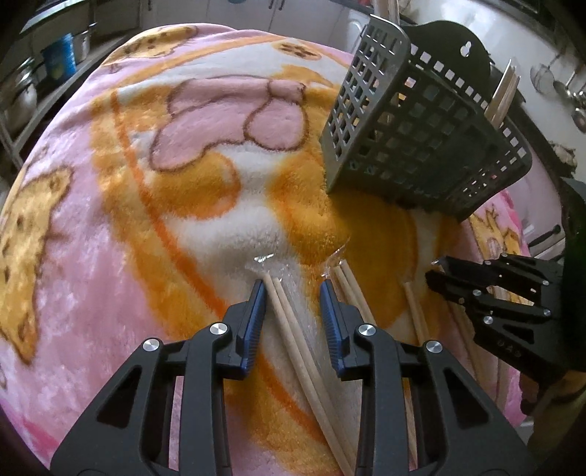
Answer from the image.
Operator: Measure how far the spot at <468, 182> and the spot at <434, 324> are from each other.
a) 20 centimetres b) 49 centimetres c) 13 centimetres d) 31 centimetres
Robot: c) 13 centimetres
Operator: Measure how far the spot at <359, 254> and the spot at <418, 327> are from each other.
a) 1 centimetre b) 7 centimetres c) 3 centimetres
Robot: b) 7 centimetres
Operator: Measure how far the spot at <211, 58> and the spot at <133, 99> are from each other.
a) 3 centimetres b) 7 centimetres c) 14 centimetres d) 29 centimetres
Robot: c) 14 centimetres
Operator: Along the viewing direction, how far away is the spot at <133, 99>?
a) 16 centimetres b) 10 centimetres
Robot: a) 16 centimetres
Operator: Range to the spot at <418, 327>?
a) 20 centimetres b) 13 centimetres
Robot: b) 13 centimetres
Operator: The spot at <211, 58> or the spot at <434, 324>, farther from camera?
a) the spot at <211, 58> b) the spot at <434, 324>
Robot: a) the spot at <211, 58>
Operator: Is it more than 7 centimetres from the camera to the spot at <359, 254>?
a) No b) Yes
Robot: b) Yes
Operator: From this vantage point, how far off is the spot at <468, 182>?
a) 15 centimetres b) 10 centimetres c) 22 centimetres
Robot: a) 15 centimetres
